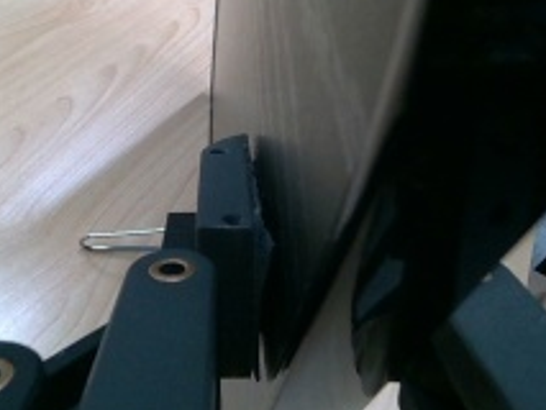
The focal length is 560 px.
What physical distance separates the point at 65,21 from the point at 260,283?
1.210ft

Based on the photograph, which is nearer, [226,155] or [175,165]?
[226,155]

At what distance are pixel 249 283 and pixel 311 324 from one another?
0.016m

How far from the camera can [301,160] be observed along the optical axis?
76 millimetres

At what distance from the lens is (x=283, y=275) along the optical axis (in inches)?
3.31

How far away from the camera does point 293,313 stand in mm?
77

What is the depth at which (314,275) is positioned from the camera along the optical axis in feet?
0.222

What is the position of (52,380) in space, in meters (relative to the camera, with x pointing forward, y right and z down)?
(0.065, -0.026, 0.021)

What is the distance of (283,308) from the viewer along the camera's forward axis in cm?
8.3

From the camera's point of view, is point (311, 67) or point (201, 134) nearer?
point (311, 67)

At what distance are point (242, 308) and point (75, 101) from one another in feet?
1.018

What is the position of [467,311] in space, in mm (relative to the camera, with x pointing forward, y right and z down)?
(72, 24, 13)

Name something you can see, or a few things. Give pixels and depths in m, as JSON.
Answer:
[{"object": "thin metal pin", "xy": [121, 242], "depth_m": 0.317}]

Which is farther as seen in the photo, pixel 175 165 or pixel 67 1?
pixel 67 1

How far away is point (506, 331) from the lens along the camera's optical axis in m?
0.068

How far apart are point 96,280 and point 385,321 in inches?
10.07

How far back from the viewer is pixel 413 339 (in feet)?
0.234

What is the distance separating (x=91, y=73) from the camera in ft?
1.236
